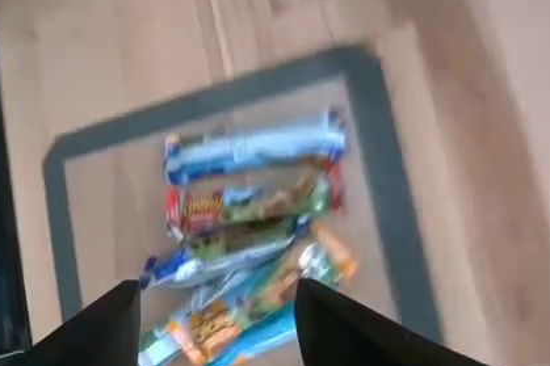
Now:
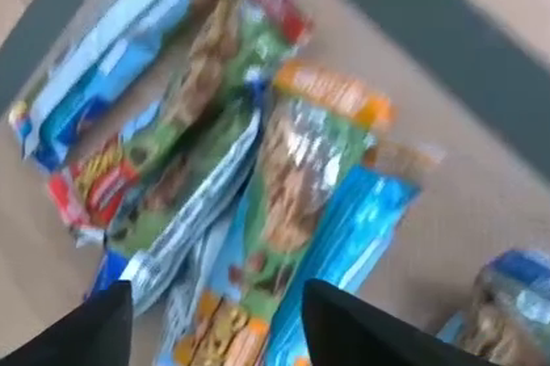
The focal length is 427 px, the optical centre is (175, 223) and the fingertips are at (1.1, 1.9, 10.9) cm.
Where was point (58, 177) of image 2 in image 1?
[175, 191]
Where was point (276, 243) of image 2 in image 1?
[266, 299]
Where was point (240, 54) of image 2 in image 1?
[305, 202]
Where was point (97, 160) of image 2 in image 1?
[205, 202]
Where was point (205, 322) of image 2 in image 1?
[212, 313]
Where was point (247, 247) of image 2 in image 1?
[252, 293]
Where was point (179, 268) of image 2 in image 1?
[212, 278]
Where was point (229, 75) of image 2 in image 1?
[293, 208]
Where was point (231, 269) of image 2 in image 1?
[238, 297]
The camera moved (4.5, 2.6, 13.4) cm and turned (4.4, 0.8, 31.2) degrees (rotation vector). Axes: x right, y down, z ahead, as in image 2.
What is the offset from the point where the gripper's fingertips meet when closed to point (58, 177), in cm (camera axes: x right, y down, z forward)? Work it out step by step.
Same point in image 1: (175, 191)
Lens distortion: small
With the camera's turn undone = (175, 191) rotated by (-4.4, -0.8, -31.2) degrees = (161, 228)
Parallax in x = 161 - 58 = 103 px
Pixels from centre = 161 - 175 = -14 px
Depth = (focal length × move right - pixels from centre × move ahead) / parallax = (427 × 4.5 - (-14) × 13.4) / 103 = (1921.5 - (-187.6)) / 103 = 2109.1 / 103 = 20.5 cm
Right of the camera = (x - centre x) × depth / focal length = (58 - 175) × 20.5 / 427 = -5.6 cm
Down from the camera = (y - centre y) × depth / focal length = (177 - 223) × 20.5 / 427 = -2.2 cm
From the fingertips = (right, down, depth) - fingertips = (-5.6, -2.2, 20.5) - (1.1, 1.9, 10.9) = (-6.7, -4.1, 9.6) cm
If I closed now, would that point be between the fingertips? no
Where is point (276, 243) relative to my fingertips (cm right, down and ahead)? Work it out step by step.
Same point in image 1: (266, 299)
Lens distortion: small
With the camera's turn undone = (266, 299) rotated by (-4.4, -0.8, -31.2) degrees = (296, 274)
Parallax in y = 274 - 243 = 31 px
Pixels from centre = 274 - 223 = 51 px
Depth = (focal length × move down - pixels from centre × move ahead) / parallax = (427 × 2.6 - 51 × 13.4) / 31 = (1110.2 - 683.4) / 31 = 426.8 / 31 = 13.8 cm
Right of the camera = (x - centre x) × depth / focal length = (276 - 175) × 13.8 / 427 = 3.3 cm
Down from the camera = (y - centre y) × depth / focal length = (243 - 223) × 13.8 / 427 = 0.6 cm
From the fingertips = (right, down, depth) - fingertips = (3.3, 0.6, 13.8) - (1.1, 1.9, 10.9) = (2.2, -1.3, 2.9) cm
If I closed now, would that point be between the fingertips? no
